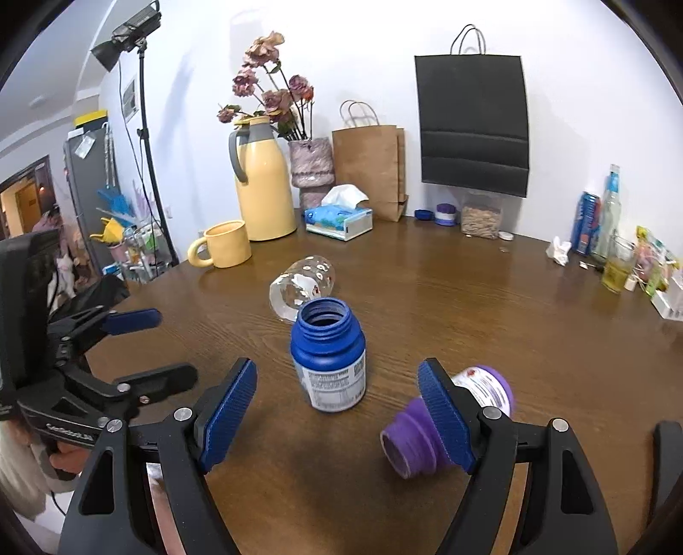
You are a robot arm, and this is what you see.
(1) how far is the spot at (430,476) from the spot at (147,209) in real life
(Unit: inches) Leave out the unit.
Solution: 87.6
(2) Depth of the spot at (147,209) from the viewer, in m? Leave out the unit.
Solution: 1.572
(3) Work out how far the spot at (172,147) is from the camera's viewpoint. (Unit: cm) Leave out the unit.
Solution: 111.7
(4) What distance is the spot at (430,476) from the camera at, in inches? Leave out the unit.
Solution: 6.3
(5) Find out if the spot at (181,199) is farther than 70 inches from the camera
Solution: Nope
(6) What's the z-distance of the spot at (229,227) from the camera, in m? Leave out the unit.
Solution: 0.547
